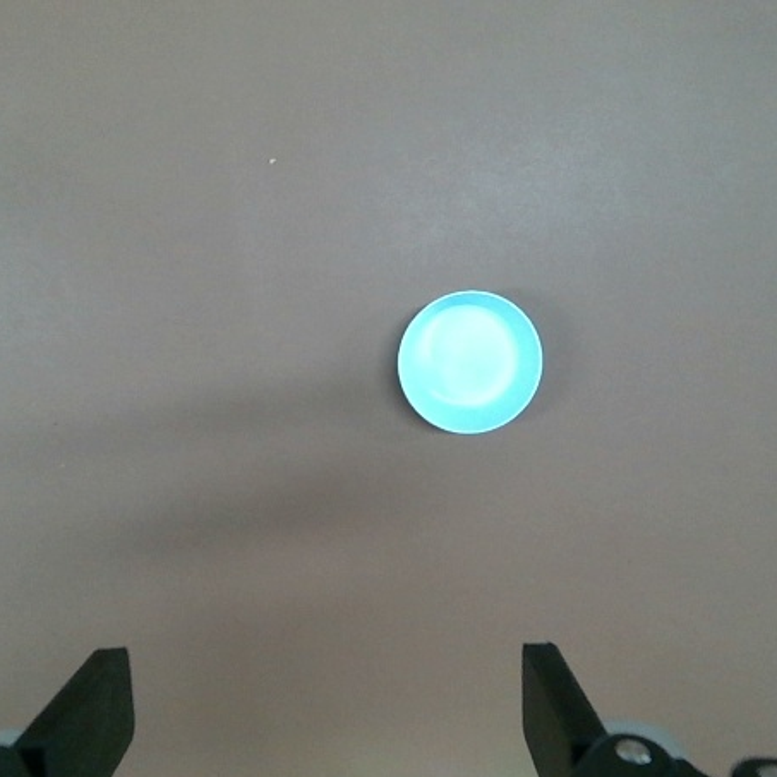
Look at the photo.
Operator: How would you describe where the blue bowl at (x=472, y=350) is, relative to the fingers, on all three gripper axes?
Robot: Estimate: 10.3 centimetres right, 6.6 centimetres up and 42.7 centimetres forward.
